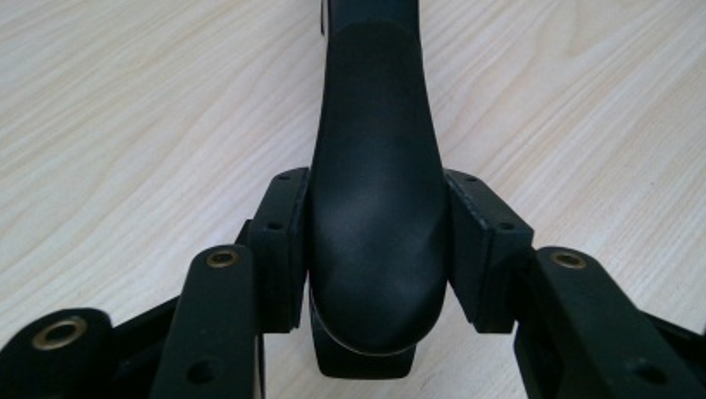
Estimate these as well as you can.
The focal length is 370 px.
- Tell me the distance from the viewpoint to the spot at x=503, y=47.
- 23.0 cm
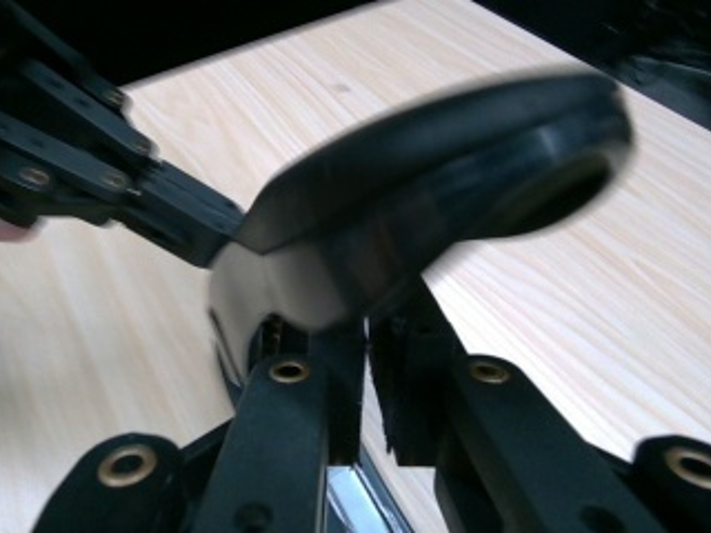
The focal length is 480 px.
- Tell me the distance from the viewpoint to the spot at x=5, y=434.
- 23.9 cm
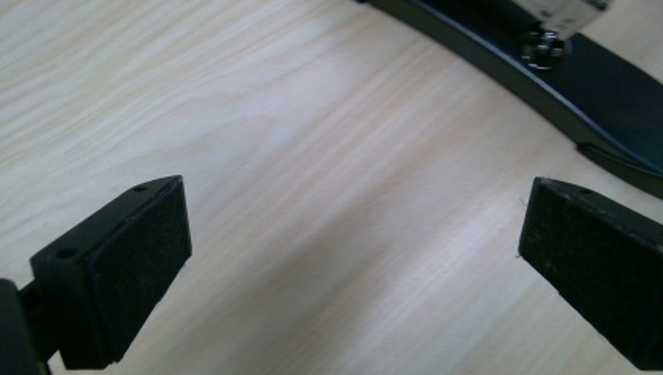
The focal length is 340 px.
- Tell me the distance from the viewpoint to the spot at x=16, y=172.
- 13.1 cm
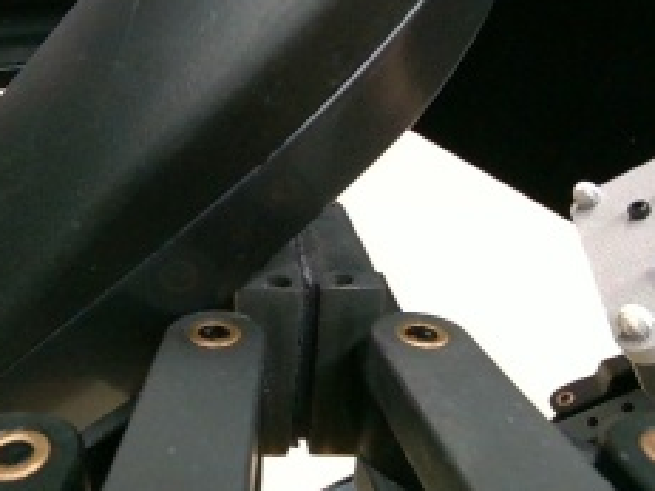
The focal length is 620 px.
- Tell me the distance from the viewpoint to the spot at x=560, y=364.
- 34.0 cm
